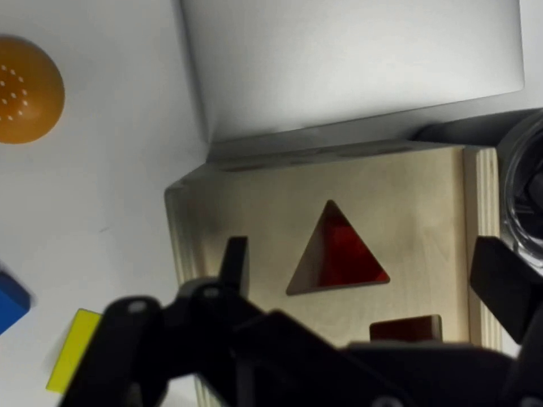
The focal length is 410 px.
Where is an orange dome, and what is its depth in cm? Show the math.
Location: (7, 85)
Opposite edges: (7, 37), (7, 143)
Size in pixels = 143 - 37 = 106 px
Real size ≈ 6.8 cm
Distance = focal length × real size / size in pixels = 410 × 6.8 / 106 = 26.3 cm
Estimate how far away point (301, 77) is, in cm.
28.6
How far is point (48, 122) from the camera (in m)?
0.279
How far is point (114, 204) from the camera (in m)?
0.301
